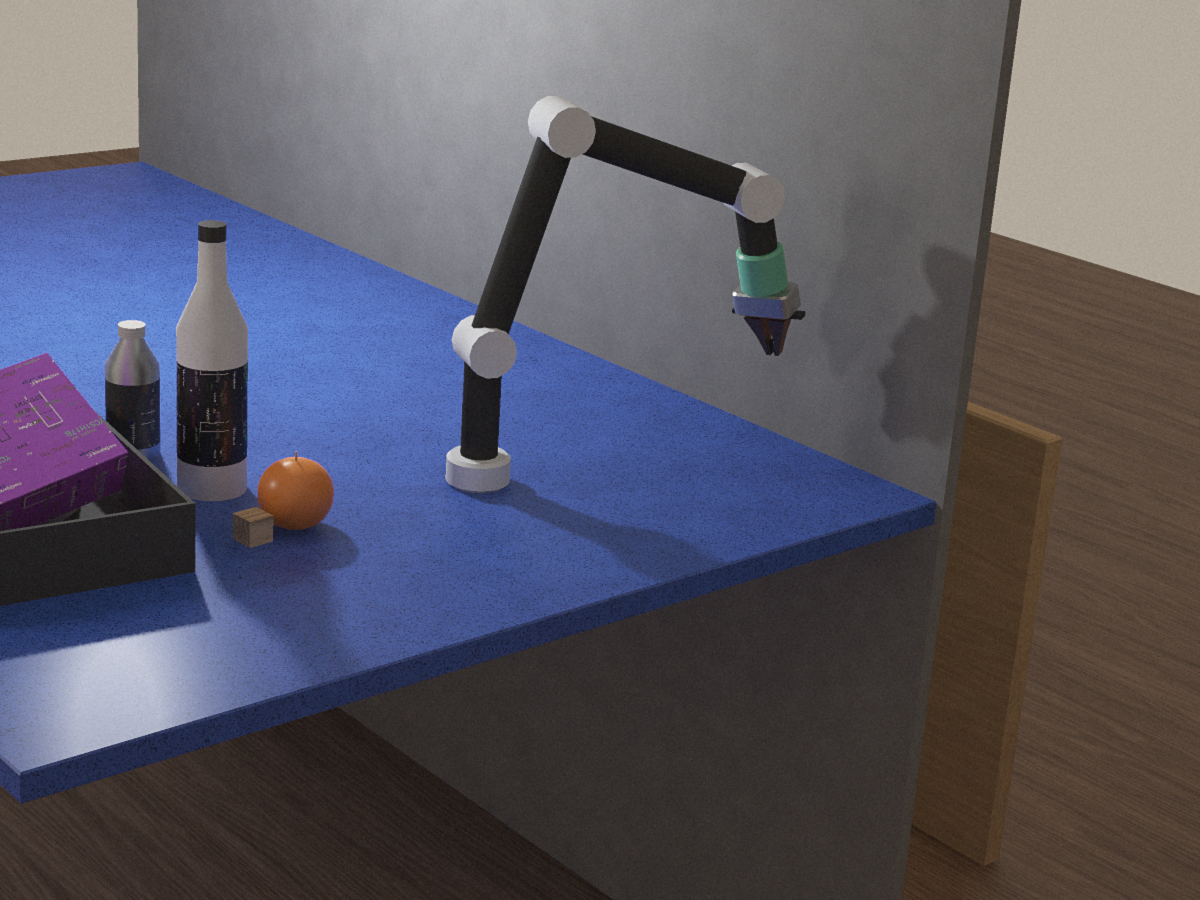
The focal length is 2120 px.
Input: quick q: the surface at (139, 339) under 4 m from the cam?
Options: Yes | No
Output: Yes
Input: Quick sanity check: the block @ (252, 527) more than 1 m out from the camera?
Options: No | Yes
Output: Yes
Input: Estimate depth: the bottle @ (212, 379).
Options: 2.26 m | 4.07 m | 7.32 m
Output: 2.26 m
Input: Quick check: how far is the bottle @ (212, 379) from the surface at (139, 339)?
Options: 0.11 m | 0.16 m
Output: 0.16 m
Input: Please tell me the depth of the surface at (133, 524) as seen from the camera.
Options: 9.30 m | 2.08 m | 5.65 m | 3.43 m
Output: 2.08 m
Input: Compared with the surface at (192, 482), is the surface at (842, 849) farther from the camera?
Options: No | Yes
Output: Yes
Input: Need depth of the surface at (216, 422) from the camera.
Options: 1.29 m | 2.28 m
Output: 2.28 m
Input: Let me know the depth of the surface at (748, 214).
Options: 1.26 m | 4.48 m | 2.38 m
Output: 2.38 m
